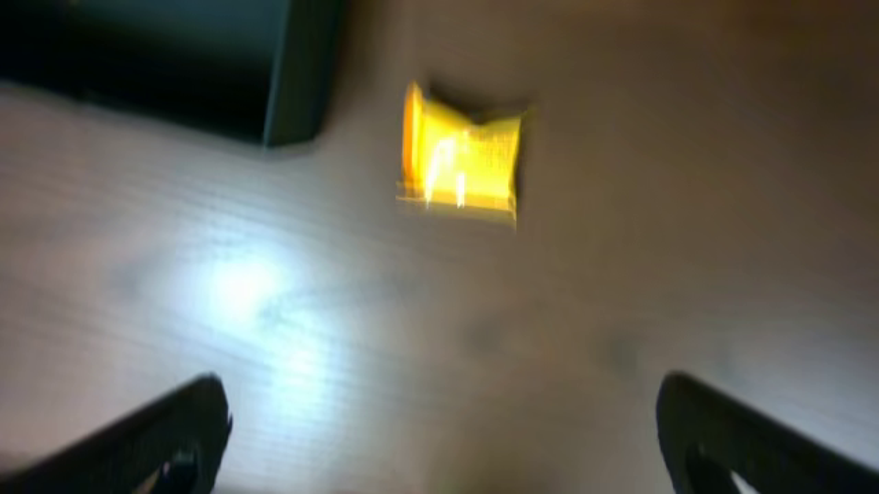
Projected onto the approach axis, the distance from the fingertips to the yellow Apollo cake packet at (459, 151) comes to 16.5 centimeters.
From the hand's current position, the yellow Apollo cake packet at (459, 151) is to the right.
